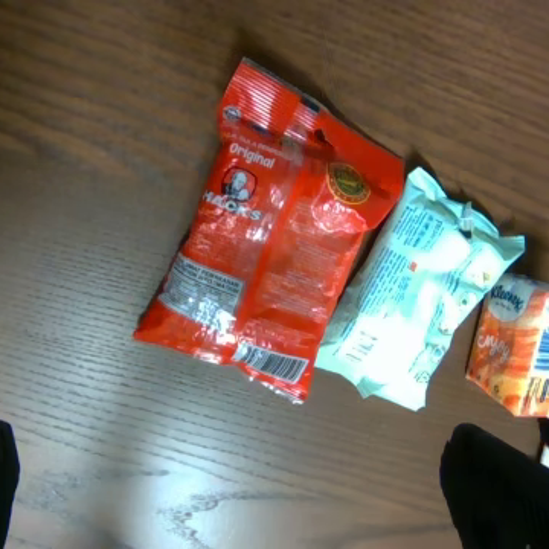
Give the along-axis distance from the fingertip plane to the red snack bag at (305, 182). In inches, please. About 7.2 in.
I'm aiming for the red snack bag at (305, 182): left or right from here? Right.
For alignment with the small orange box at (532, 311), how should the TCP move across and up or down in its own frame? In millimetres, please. Right by 170 mm, down by 65 mm.
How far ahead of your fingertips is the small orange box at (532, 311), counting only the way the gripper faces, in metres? About 0.164 m.
